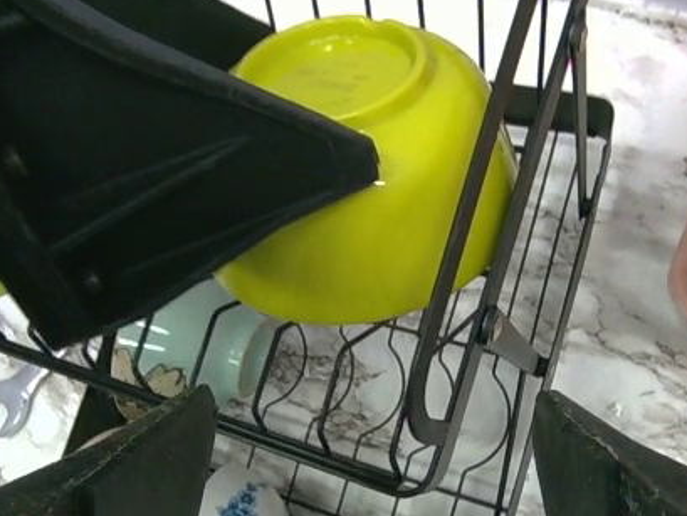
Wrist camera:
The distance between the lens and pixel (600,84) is 18 in.
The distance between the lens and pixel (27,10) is 5 in.
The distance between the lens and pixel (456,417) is 7 in.
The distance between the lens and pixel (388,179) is 7 in.
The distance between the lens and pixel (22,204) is 5 in.
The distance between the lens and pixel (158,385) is 15 in.
